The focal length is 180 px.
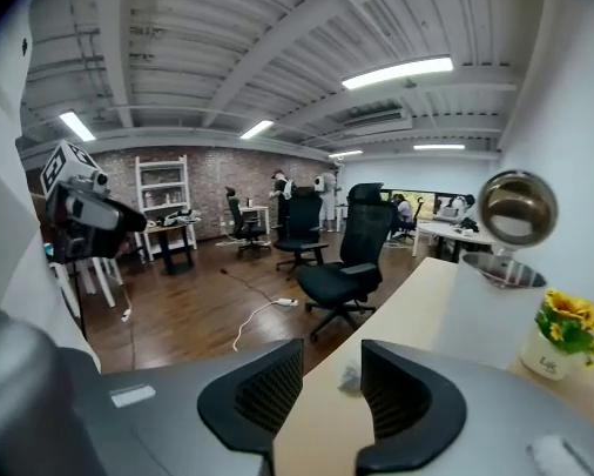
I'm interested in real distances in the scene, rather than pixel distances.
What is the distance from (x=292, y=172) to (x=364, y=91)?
3990 millimetres

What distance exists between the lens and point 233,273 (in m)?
2.585

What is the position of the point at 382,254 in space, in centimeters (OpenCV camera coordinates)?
(162.6, 30.3, 312.4)

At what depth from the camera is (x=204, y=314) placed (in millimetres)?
1622

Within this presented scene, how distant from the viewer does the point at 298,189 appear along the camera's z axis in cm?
259.6

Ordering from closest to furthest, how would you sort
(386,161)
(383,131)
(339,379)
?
(339,379) < (383,131) < (386,161)

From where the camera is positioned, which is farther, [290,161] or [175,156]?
[290,161]

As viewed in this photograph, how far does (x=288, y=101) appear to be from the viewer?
3.367 metres

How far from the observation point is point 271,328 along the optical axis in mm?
1406

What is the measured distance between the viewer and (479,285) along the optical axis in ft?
0.448

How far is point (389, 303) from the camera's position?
0.436m

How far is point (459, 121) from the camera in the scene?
2443 mm

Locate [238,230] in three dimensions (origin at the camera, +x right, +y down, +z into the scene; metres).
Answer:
(-1.072, -0.136, 3.272)

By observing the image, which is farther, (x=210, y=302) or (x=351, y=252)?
(x=210, y=302)

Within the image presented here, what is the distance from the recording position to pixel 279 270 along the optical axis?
2.572 m

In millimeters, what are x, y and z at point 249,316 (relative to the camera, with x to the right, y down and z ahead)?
(-466, 731, 1581)

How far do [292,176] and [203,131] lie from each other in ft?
10.647

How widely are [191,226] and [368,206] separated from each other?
396.8 centimetres

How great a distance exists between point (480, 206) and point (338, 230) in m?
5.173

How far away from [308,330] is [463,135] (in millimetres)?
5922

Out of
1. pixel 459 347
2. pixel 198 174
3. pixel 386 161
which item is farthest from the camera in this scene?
pixel 386 161

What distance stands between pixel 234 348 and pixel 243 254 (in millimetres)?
2350
